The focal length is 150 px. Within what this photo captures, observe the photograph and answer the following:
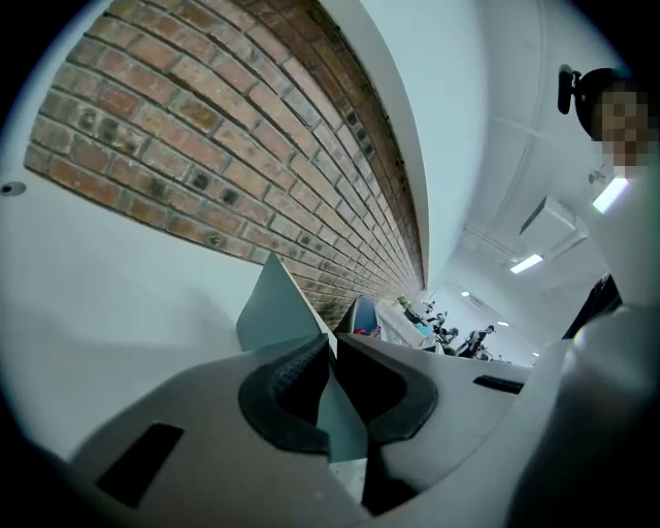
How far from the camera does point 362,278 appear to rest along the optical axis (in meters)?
1.066

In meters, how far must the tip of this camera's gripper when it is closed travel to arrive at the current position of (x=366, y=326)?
0.965

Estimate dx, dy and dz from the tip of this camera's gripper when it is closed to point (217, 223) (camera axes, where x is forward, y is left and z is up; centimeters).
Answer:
(23.4, 30.2, 15.0)

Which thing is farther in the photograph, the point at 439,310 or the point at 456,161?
the point at 439,310

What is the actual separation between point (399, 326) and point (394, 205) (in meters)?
1.284

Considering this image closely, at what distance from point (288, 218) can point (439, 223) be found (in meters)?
1.226

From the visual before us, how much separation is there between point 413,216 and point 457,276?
4.297m

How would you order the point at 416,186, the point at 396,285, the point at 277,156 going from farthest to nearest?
the point at 396,285 → the point at 416,186 → the point at 277,156

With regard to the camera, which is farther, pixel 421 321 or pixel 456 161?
pixel 421 321

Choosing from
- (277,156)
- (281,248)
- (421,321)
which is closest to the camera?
(277,156)

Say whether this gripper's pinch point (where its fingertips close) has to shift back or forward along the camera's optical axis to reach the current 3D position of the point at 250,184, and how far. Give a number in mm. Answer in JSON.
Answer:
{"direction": "forward", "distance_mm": 237}

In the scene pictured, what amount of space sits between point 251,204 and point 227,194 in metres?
0.068

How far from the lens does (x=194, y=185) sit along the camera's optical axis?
26.4 cm

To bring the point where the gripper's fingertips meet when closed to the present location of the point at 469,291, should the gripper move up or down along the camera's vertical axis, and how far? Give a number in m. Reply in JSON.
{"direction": "down", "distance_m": 0.842}

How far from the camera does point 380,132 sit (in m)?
0.484

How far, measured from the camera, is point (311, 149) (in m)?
0.390

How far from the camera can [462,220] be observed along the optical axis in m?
2.119

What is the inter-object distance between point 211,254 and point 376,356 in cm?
44.7

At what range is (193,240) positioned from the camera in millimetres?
323

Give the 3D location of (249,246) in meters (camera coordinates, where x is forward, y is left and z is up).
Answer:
(0.439, 0.249, 0.042)

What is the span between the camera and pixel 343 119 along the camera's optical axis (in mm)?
383

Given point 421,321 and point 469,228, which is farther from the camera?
point 469,228

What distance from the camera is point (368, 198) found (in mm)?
656

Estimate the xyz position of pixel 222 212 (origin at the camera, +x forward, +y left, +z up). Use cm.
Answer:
(34.0, 27.7, 12.2)

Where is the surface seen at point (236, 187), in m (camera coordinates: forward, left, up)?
(0.330, 0.234, 0.182)

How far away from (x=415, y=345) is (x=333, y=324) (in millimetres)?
889

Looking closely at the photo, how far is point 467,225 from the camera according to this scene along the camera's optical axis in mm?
2643
